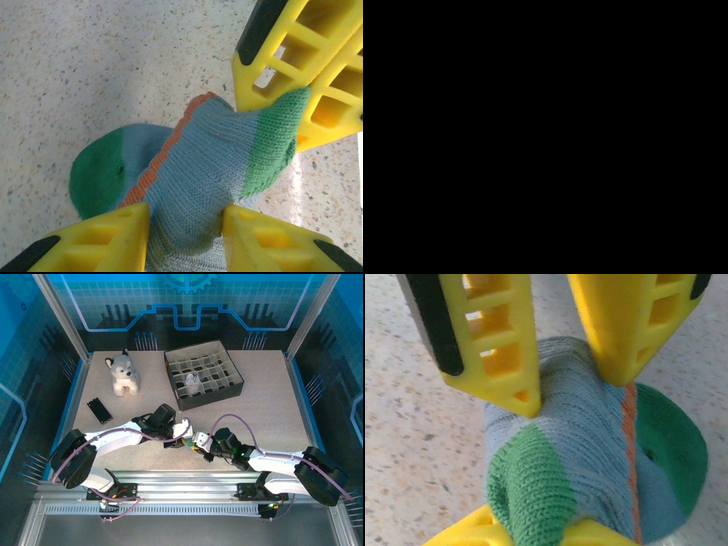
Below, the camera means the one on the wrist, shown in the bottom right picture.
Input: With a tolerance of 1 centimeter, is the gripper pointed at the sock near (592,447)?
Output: No
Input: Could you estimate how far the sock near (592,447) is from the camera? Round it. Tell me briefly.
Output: 9 centimeters, roughly.
